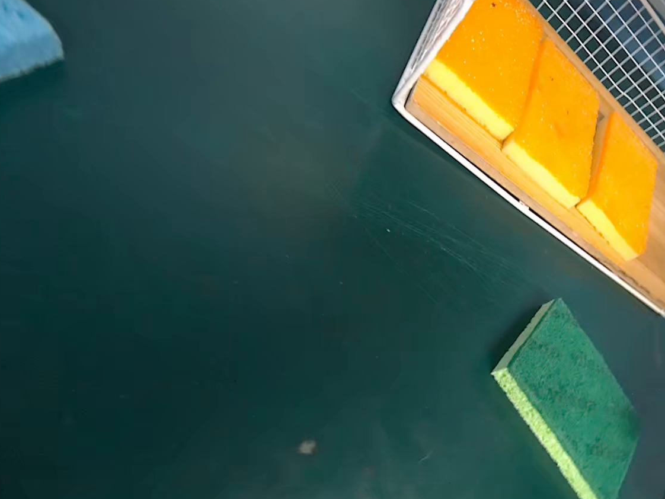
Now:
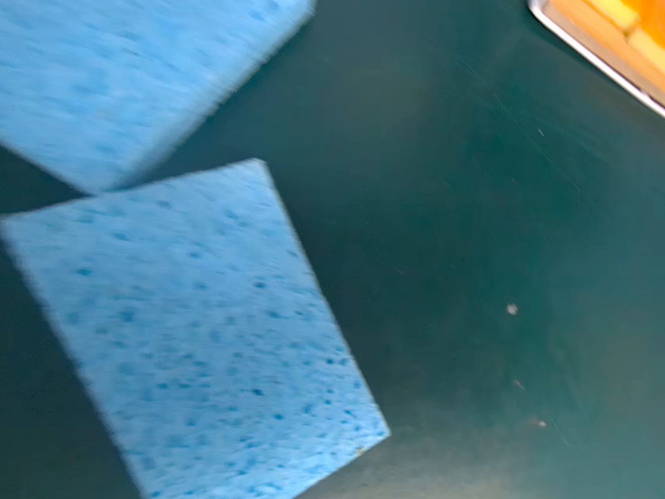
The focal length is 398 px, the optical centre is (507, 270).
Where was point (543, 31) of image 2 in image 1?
[410, 129]
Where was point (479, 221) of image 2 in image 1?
[280, 330]
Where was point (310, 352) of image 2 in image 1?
out of view
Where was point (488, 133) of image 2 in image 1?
[317, 226]
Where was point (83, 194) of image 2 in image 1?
out of view
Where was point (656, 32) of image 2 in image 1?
[531, 146]
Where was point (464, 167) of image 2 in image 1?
[272, 262]
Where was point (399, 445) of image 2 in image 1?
out of view
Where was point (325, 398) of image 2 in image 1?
out of view
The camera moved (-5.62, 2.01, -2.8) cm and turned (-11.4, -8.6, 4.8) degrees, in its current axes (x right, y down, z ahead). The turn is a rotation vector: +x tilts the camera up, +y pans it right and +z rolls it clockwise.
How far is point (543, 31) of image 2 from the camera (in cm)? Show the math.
Same point in image 1: (410, 129)
Lens distortion: small, but non-square pixels can throw off triangulation
Depth by eye ≈ 26.2 cm
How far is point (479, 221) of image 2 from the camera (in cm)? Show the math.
Same point in image 1: (280, 330)
Lens distortion: small
With the camera's turn undone = (280, 330) rotated by (11.4, 8.6, -4.8) degrees = (358, 264)
Parallax in x = 358 − 479 = -121 px
Pixels from centre = 358 − 507 = -149 px
Depth = (focal length × move right − pixels from centre × move ahead) ÷ parallax = (398 × (-5.62) − (-149) × (-2.8)) ÷ (-121) = (-2236.76 − 417.2) ÷ (-121) = -2653.96 ÷ (-121) = 21.9 cm
